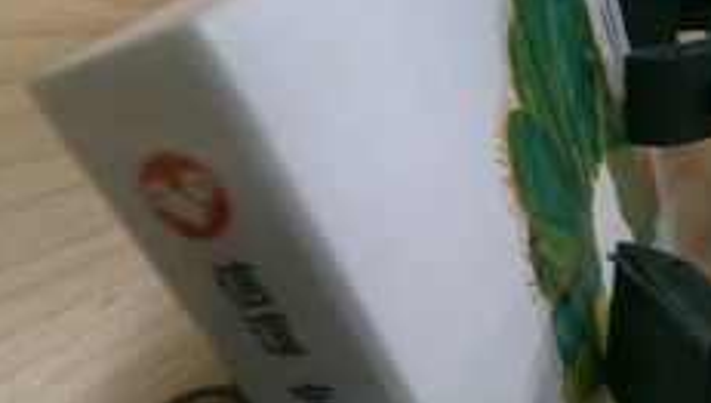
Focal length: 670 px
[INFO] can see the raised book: true
